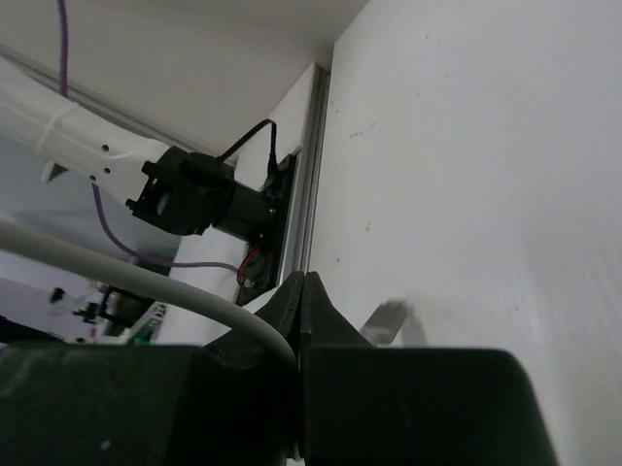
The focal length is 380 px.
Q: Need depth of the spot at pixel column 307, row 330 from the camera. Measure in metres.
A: 0.085 m
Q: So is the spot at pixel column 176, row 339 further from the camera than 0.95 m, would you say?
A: no
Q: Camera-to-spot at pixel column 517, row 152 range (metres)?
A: 0.210 m
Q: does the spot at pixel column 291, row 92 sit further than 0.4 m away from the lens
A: yes
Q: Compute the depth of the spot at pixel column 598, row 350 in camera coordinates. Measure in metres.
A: 0.141 m
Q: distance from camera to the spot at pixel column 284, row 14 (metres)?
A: 0.555 m
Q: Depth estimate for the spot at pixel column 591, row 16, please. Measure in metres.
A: 0.205 m
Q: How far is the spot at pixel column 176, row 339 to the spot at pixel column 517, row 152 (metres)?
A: 0.605 m
